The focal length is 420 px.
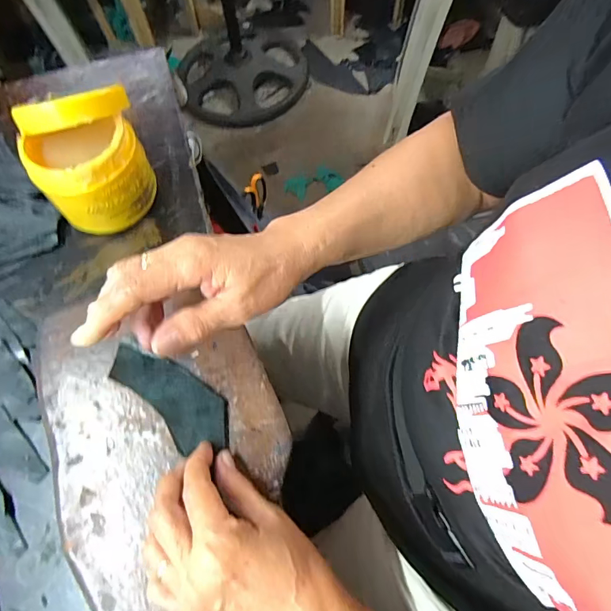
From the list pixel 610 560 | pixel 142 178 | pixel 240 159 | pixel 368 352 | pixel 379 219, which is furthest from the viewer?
pixel 240 159

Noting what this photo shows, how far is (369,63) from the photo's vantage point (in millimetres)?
1498

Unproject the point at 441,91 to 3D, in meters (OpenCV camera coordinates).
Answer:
(0.441, -0.692, 1.386)

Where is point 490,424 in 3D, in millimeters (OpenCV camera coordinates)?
(100, 65, 230)

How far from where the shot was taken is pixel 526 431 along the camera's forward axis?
213 mm

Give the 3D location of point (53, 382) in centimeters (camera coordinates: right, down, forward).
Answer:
(-20.5, 6.2, 33.3)

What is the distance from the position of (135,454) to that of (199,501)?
3.42 inches

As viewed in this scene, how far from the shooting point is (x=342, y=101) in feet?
4.79

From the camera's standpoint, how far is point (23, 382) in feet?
1.13

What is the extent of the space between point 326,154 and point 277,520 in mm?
1364

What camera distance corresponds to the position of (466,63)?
4.595ft

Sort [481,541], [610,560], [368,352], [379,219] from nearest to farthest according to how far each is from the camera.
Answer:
[610,560], [481,541], [379,219], [368,352]

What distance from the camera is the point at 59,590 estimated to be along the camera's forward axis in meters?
0.29

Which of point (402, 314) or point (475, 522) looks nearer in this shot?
point (475, 522)

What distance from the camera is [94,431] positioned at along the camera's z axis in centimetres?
31.5

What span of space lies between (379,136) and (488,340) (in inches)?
53.37

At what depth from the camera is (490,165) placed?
0.32 meters

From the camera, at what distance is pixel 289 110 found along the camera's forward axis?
1460mm

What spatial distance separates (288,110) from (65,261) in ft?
4.10

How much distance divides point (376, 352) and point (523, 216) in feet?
0.74

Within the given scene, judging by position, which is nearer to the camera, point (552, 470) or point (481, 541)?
point (552, 470)

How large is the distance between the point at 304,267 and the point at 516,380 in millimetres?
151
